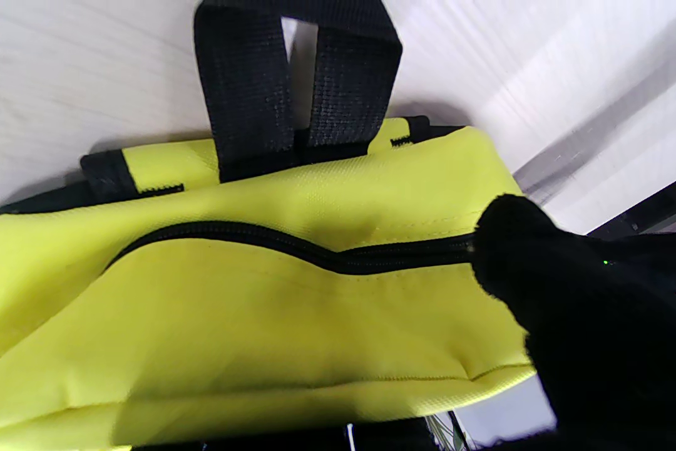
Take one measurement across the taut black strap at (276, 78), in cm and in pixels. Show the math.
Real size ~ 5.6 cm
Endpoints: (204, 93), (400, 54)
Apparent size = sqrt((400 - 204)**2 + (93 - 54)**2) = 200 px
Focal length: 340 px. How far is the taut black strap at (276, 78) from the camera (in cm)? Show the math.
Distance from the camera = focal length * real size / apparent size = 340 * 5.6 / 200 = 9.5 cm
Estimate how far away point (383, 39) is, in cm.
9.3
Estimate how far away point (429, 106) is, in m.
0.152
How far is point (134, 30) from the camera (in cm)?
8.3
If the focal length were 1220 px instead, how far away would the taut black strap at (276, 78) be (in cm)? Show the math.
Distance from the camera = focal length * real size / apparent size = 1220 * 5.6 / 200 = 34.2 cm
